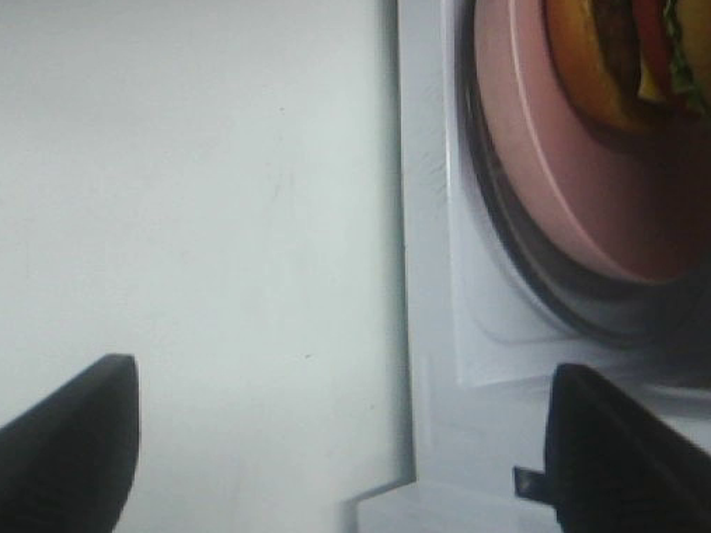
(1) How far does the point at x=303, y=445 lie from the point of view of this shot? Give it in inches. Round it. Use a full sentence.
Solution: Along the camera's viewing axis, the point at x=303, y=445 is 11 inches out.
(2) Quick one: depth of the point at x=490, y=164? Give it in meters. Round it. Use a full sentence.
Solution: The z-distance from the camera to the point at x=490, y=164 is 0.30 meters.
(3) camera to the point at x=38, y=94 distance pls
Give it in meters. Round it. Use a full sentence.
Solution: Seen from the camera, the point at x=38, y=94 lies at a depth of 0.24 meters.
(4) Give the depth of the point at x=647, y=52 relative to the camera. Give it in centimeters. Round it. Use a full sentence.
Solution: The point at x=647, y=52 is at a depth of 31 centimeters.
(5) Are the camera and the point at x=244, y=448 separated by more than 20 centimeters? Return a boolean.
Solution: True
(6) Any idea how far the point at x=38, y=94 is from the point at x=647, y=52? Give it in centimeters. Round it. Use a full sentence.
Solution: distance from the point at x=38, y=94 to the point at x=647, y=52 is roughly 25 centimeters
